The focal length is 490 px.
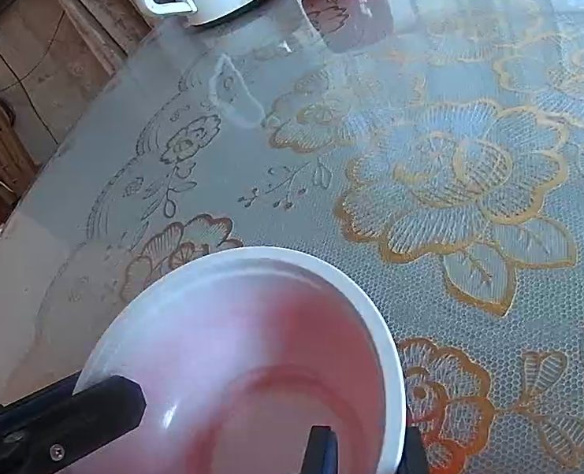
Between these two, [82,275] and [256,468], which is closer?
[256,468]

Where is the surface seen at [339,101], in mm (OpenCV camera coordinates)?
(29, -89, 310)

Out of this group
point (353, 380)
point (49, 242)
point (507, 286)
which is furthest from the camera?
point (49, 242)

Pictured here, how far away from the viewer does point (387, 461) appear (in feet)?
0.320

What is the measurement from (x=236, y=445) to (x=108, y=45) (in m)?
1.276

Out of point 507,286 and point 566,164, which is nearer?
point 507,286

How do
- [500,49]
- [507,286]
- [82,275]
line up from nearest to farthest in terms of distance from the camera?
[507,286], [500,49], [82,275]

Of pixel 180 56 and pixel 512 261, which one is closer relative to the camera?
pixel 512 261

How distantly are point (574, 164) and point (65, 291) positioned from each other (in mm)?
331

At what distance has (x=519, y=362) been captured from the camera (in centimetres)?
15.0

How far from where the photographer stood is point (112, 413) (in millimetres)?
142

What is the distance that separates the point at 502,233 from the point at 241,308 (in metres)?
0.110

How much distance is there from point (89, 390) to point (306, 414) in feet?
0.245

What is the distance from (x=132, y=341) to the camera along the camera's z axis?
165 mm

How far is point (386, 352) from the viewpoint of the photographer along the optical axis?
0.375ft

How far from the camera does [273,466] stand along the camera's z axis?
6.02 inches

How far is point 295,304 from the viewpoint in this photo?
0.503 ft

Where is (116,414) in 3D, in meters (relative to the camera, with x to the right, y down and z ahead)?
(-0.059, 0.055, 0.144)

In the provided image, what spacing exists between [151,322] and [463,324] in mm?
114

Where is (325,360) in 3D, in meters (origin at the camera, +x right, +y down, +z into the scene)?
(0.010, 0.040, 0.154)

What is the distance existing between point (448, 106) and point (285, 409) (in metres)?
0.190

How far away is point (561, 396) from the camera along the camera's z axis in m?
0.135

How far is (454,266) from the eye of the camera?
189mm
